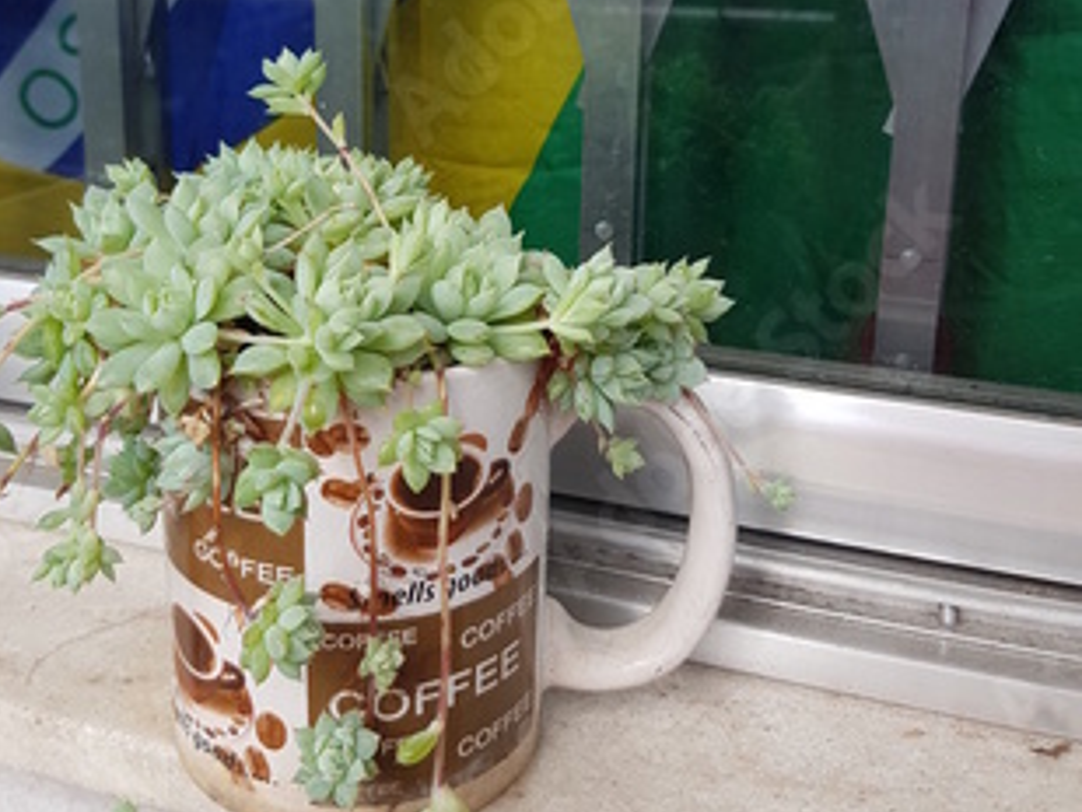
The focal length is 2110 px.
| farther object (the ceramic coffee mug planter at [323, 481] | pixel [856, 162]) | Pixel [856, 162] |
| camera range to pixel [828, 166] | 22 in |
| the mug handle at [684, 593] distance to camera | 18 in |
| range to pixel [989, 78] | 21 in |
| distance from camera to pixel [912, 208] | 22 in |
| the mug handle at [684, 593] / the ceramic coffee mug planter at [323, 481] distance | 4 in |
